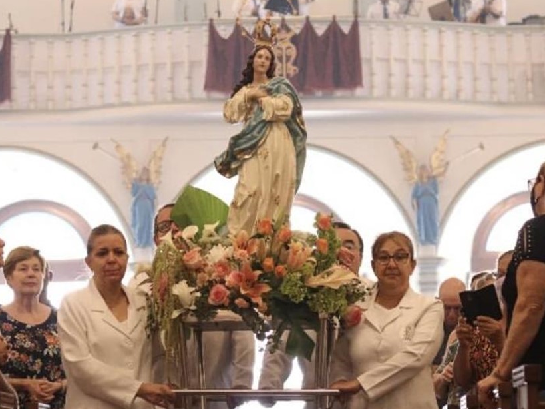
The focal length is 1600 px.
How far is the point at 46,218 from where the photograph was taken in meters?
23.6

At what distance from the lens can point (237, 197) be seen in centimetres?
823

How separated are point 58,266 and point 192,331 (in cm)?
1631

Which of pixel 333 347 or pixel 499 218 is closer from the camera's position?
pixel 333 347

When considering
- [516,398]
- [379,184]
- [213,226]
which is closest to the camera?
[516,398]

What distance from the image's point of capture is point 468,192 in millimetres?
22462

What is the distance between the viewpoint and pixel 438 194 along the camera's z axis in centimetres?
2196

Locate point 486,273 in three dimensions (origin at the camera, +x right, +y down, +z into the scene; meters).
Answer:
(1.26, 0.41, 9.44)

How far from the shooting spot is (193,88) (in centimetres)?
2146

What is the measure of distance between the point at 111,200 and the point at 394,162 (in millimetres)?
3947

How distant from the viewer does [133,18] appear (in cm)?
2261

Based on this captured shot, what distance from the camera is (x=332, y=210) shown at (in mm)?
23164

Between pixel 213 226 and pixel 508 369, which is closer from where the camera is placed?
pixel 508 369

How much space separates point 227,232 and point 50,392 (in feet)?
4.00

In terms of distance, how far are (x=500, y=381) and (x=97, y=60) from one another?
16034 millimetres

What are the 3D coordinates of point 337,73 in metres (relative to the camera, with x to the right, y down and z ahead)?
(0.86, -1.74, 21.23)

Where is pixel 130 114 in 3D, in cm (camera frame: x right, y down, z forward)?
(-193, -121, 2165)

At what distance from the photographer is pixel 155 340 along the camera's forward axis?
7.64 metres

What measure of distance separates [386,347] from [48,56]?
15.1 metres

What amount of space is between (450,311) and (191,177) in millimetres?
12410

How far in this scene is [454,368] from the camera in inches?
312

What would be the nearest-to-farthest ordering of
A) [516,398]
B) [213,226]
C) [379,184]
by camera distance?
1. [516,398]
2. [213,226]
3. [379,184]

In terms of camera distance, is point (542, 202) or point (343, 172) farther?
point (343, 172)
